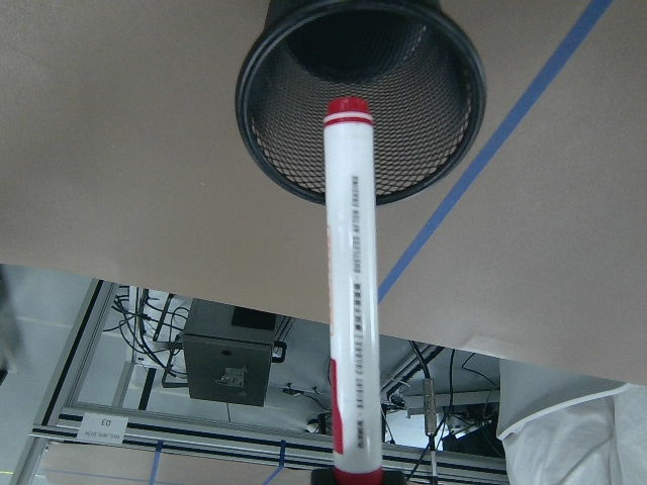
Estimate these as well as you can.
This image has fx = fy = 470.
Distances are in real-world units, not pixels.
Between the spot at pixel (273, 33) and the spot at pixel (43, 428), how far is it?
91.4 cm.
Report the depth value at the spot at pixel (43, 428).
82.2 cm.
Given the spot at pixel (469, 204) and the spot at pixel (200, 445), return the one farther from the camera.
The spot at pixel (200, 445).
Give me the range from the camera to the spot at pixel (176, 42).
26.0 cm.
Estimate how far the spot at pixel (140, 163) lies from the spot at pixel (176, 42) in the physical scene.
10.3 cm.
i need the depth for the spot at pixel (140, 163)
33.3 cm.
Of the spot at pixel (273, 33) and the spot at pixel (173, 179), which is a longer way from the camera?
The spot at pixel (173, 179).
